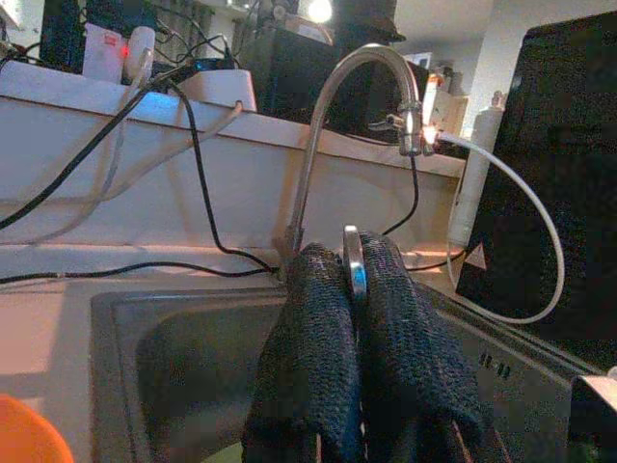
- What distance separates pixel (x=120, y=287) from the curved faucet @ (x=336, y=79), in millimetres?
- Around 370 mm, point to point.
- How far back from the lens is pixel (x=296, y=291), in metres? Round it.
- I'd say 0.08 m.
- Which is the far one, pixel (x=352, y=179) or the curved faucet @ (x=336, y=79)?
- Pixel (x=352, y=179) lies farther out.
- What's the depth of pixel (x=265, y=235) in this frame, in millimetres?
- 603 mm from the camera.
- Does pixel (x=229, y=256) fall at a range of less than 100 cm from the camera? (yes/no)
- Yes
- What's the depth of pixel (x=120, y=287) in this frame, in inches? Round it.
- Around 18 in.
